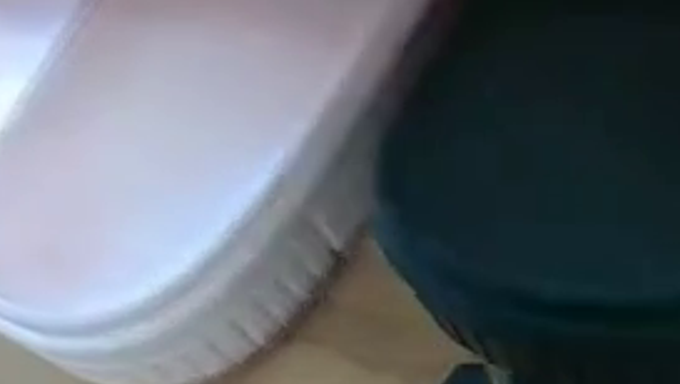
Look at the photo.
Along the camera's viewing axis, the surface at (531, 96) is 0.123 meters out.
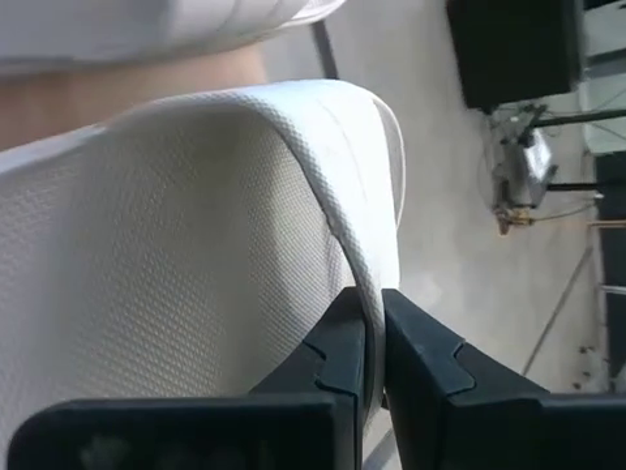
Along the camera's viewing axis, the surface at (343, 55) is 1.687 meters out.
